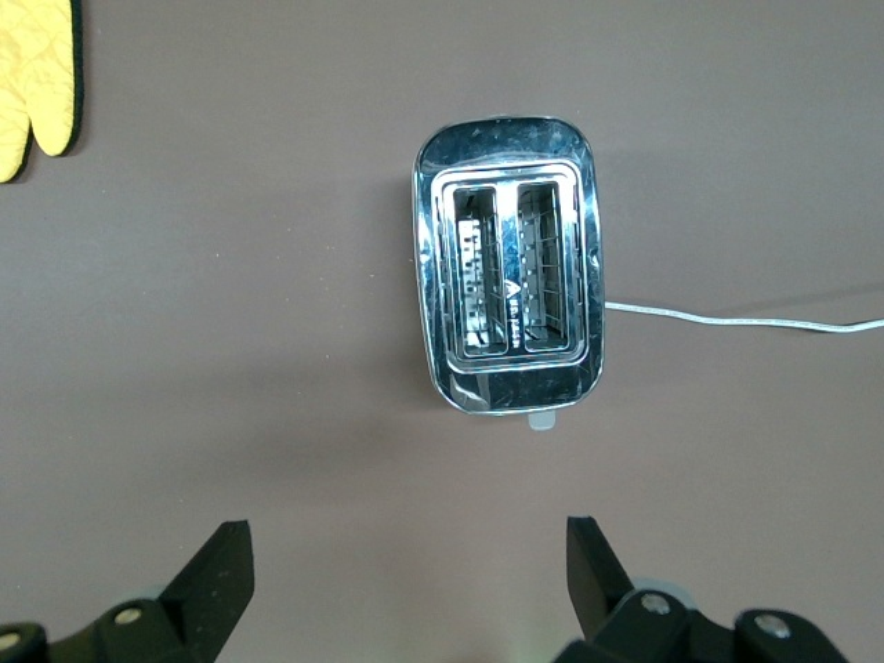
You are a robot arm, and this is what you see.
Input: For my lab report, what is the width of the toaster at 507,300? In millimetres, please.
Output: 153 millimetres
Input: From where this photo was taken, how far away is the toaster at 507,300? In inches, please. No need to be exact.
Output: 18 inches
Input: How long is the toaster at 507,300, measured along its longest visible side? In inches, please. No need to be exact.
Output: 10 inches
